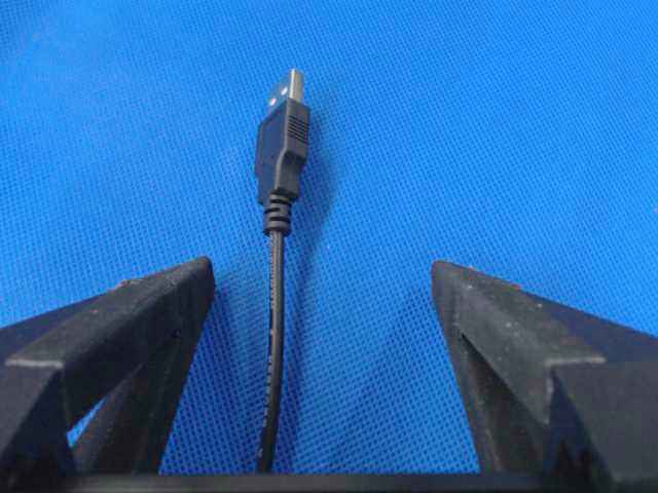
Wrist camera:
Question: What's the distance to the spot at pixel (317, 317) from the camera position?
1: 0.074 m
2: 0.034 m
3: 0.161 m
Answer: 3: 0.161 m

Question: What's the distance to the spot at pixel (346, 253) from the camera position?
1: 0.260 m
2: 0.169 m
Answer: 2: 0.169 m

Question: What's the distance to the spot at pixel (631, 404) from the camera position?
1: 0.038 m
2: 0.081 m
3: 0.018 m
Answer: 2: 0.081 m

